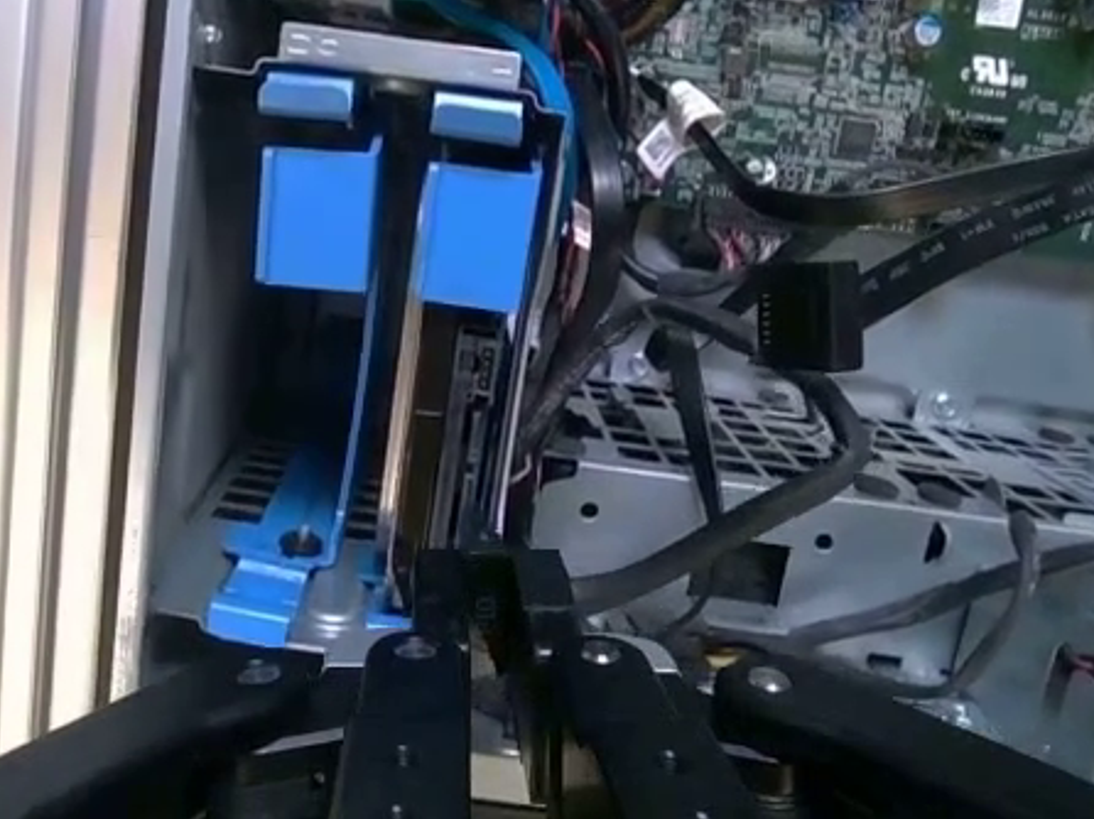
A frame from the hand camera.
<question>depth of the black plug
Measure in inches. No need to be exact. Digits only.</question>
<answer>5</answer>
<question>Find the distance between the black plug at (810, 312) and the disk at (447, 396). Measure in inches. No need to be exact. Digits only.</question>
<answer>3</answer>
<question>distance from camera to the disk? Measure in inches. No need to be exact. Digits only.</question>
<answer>8</answer>
